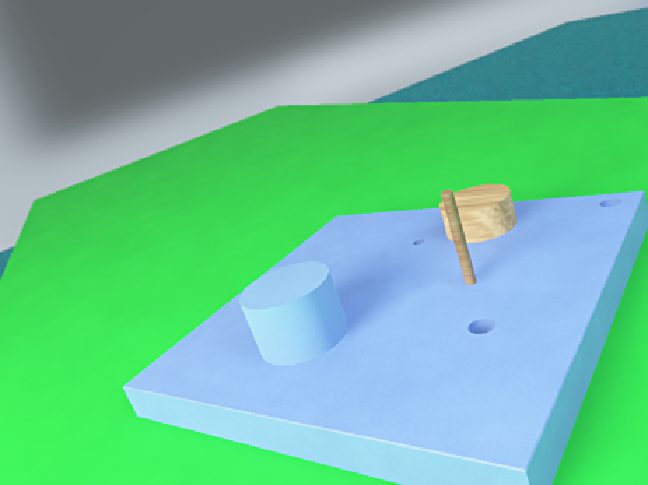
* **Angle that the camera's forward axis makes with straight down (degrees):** 70
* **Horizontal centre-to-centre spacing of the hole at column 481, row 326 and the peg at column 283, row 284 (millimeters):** 88
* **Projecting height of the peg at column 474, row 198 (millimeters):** 19
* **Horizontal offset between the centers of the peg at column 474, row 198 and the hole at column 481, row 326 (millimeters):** 107
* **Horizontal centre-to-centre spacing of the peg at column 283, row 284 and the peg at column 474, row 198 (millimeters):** 128
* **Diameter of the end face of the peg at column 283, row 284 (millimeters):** 45
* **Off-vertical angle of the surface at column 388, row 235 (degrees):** 90
